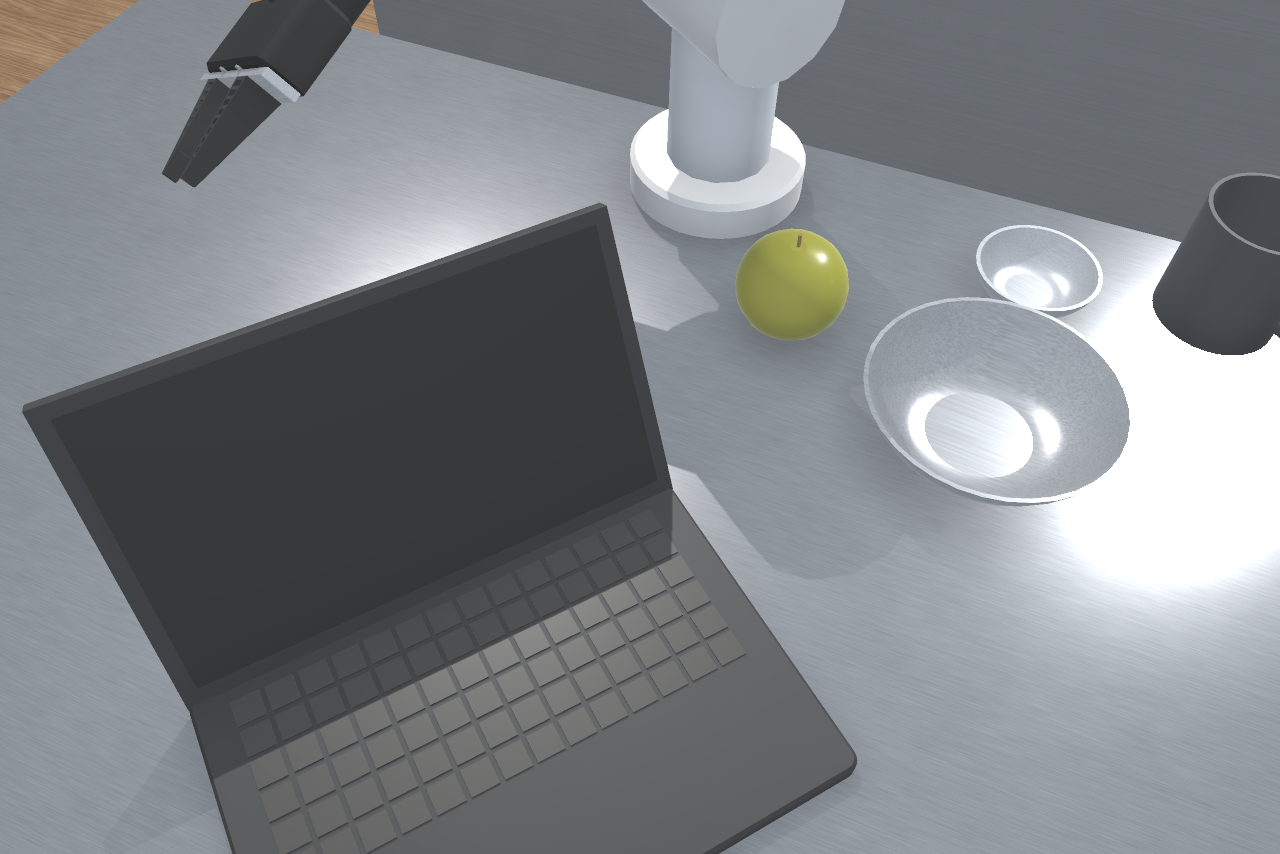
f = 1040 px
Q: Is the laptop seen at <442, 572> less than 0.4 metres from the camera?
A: No
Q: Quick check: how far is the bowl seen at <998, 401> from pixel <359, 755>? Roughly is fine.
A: 0.47 metres
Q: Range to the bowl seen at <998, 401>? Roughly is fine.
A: 0.72 metres
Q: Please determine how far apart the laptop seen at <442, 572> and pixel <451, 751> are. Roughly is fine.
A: 0.10 metres
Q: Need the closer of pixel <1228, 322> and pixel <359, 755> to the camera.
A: Pixel <359, 755>
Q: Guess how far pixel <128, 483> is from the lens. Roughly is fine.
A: 0.51 metres
